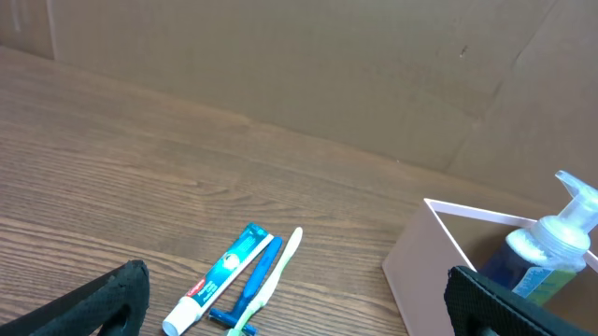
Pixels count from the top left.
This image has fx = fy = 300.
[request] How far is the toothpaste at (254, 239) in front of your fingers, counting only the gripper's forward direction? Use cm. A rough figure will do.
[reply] About 18 centimeters.
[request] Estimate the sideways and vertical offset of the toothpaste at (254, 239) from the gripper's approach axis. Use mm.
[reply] 47 millimeters left, then 133 millimeters down.
